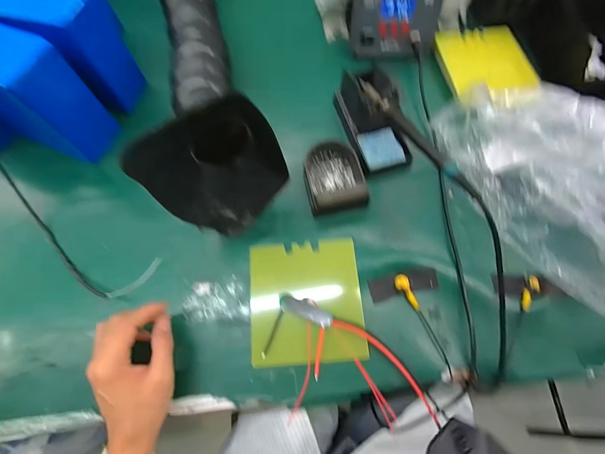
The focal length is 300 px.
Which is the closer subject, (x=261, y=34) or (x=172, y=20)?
(x=172, y=20)

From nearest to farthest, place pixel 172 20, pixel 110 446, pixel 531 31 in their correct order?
pixel 110 446 → pixel 172 20 → pixel 531 31

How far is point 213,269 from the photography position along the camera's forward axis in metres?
0.381

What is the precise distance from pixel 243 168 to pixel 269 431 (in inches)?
13.67

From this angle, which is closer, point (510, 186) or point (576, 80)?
point (510, 186)

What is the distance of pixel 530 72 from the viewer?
49.2cm

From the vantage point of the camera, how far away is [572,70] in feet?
1.491

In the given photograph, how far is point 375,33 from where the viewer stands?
0.481 m

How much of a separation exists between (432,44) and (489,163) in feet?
0.809

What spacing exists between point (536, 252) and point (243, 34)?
0.547 metres

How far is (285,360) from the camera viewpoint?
0.339 m

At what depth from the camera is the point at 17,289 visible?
1.222 ft

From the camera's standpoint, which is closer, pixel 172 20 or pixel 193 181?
pixel 193 181

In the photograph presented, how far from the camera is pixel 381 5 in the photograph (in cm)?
45.3

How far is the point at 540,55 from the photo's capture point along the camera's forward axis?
1.707ft

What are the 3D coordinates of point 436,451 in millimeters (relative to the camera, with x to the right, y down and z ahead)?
(72, 121, 161)

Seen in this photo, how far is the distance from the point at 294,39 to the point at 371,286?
44.1 cm

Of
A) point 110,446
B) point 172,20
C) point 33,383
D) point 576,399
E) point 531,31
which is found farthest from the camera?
point 576,399

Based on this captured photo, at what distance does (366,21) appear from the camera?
0.472 meters

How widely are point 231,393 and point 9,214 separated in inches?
15.66

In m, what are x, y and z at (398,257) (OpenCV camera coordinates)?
(0.123, 0.038, 0.381)

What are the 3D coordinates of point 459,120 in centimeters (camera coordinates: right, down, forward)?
(21.2, -14.3, 40.3)

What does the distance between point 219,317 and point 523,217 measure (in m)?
0.396
